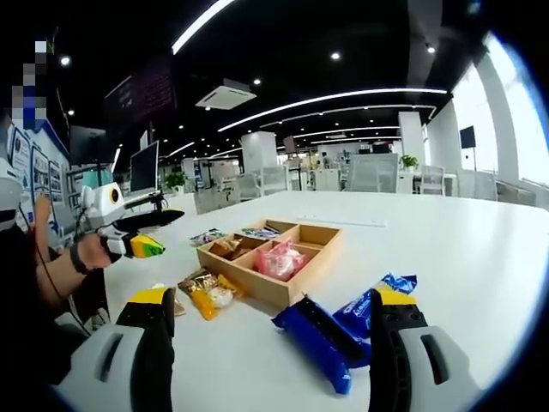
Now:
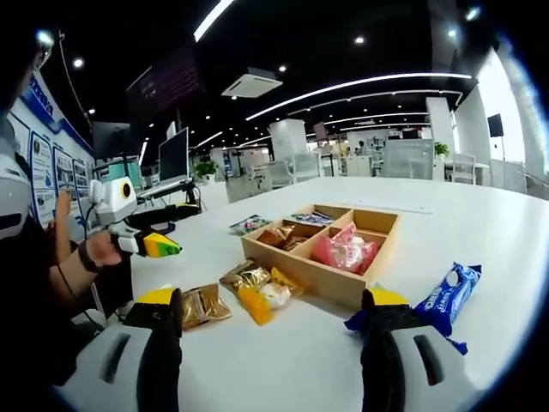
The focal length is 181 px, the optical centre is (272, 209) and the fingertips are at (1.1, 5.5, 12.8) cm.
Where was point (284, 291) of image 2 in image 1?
[227, 293]
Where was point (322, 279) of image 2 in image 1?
[257, 284]
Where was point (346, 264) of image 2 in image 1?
[278, 273]
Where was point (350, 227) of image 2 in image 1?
[287, 241]
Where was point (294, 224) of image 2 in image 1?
[242, 238]
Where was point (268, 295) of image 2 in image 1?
[214, 297]
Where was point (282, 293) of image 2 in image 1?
[225, 295]
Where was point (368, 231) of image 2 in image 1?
[308, 244]
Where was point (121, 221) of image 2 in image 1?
[110, 224]
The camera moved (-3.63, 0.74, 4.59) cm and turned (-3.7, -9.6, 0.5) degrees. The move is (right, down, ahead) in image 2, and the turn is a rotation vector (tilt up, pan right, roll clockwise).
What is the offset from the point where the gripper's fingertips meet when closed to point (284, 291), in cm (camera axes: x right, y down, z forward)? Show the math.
In image 1: (227, 293)
Lens distortion: too large to triangulate
Estimated depth ≈ 18.6 cm
Right of the camera ≈ 1.4 cm
Down from the camera ≈ 9.1 cm
From the fingertips = (right, down, depth) − fingertips = (1.4, 9.1, 18.6) − (1.1, 5.5, 12.8) = (0.3, 3.6, 5.8) cm
Between the fingers? no
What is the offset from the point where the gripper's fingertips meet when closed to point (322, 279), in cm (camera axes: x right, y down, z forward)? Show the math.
In image 1: (257, 284)
Lens distortion: too large to triangulate
Estimated depth ≈ 17.8 cm
Right of the camera ≈ 5.3 cm
Down from the camera ≈ 7.5 cm
From the fingertips = (right, down, depth) − fingertips = (5.3, 7.5, 17.8) − (1.1, 5.5, 12.8) = (4.2, 2.0, 5.0) cm
Between the fingers? no
